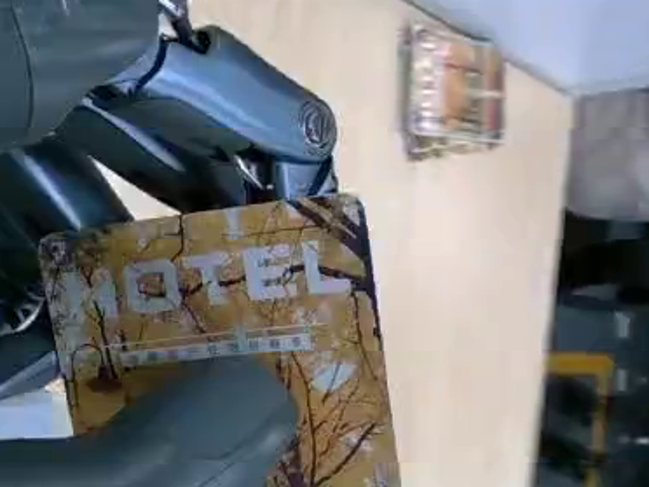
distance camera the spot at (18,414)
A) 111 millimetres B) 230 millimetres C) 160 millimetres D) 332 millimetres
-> B)
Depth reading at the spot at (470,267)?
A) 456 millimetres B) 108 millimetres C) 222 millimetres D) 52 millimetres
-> A)
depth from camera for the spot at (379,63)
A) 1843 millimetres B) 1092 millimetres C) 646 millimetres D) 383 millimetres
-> D)
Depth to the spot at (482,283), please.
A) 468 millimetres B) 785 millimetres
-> A)
